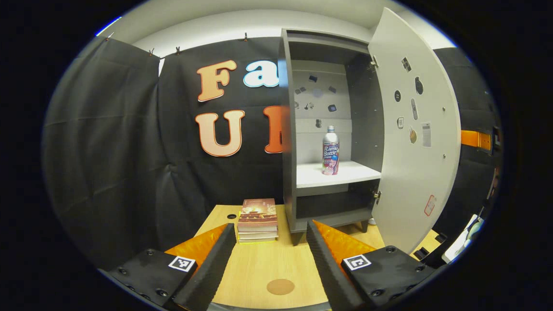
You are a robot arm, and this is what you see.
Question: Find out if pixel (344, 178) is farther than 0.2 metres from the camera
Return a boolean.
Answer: true

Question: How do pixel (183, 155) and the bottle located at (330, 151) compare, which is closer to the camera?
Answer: the bottle located at (330, 151)

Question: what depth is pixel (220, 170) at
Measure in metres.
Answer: 0.996 metres

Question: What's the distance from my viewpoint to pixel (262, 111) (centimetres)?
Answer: 93.9 centimetres

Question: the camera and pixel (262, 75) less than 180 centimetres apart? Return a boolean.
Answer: true

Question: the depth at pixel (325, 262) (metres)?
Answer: 0.076 metres

